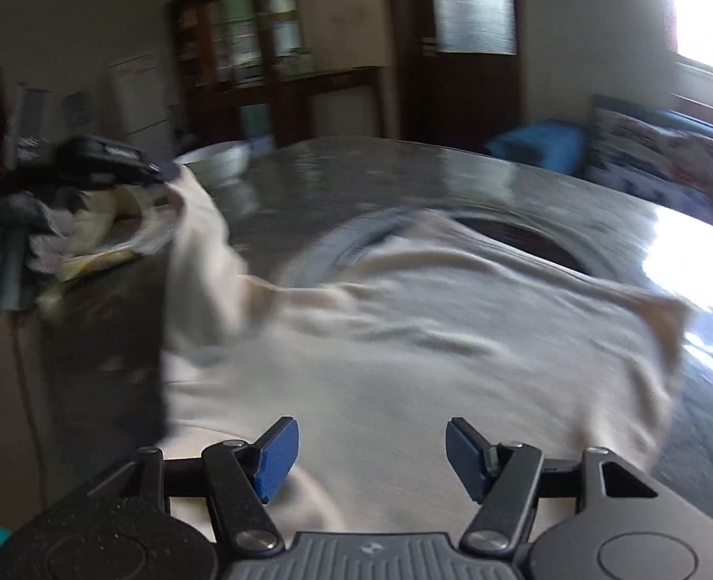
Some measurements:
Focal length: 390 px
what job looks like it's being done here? it looks like a cream garment is being spread out or folded on a table using grippers.
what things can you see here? cream cloth, dark shiny table, two grippers, pale bowl, wooden door, wooden cabinet, blue seat, patterned fabric, window
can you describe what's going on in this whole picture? a cream piece of cloth, which looks like a garment, is spread over a dark shiny table, with one corner lifted by a gripper on the left. the jaws of another gripper show along the bottom edge. behind the table there's a dark wooden door, some wooden furniture and a blue seat with patterned fabric by a bright window.
Any idea how far the grey table at (425, 176) is from the beige garment at (425, 345)? Use a full sentence. The grey table at (425, 176) and the beige garment at (425, 345) are 36.6 centimetres apart.
How much distance lies between the point at (675, 247) and the point at (260, 46), point to point? Use a full sentence. Measured in 3D, the distance from the point at (675, 247) to the point at (260, 46) is 351.6 centimetres.
Along the viewing direction, how far away is the beige garment at (425, 345)? Use a full sentence. From the viewpoint of this photo, the beige garment at (425, 345) is 25.8 centimetres away.
